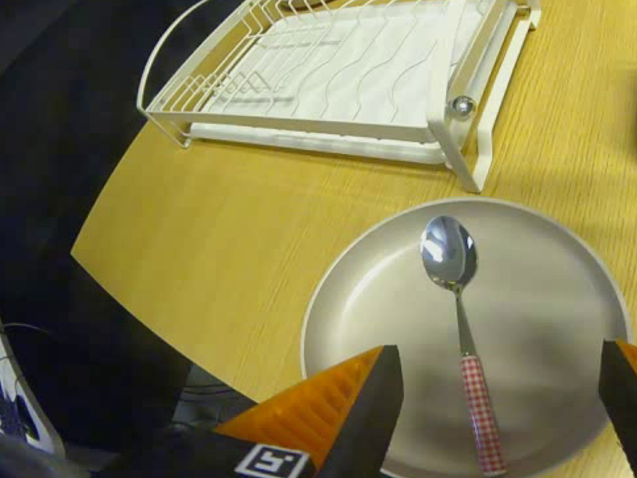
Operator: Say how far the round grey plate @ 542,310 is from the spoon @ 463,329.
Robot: I'd say 4.9 cm.
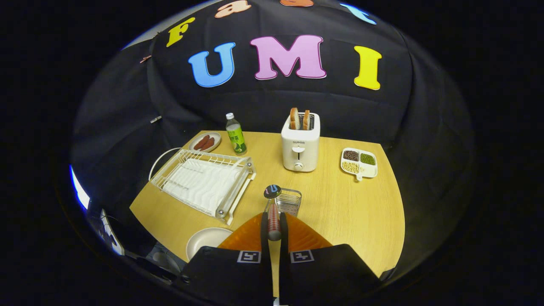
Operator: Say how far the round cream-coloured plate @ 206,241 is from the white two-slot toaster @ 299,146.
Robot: I'd say 42.6 cm.
